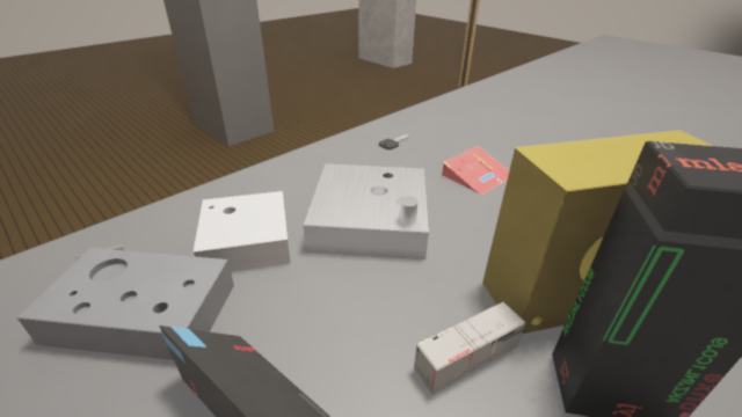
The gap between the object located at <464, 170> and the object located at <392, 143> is 7.9 centimeters.
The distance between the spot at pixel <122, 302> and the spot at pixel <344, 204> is 17.0 centimeters.
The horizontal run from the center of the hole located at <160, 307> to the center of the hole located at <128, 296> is 2.5 centimeters.
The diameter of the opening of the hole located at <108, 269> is 2.3 centimeters.
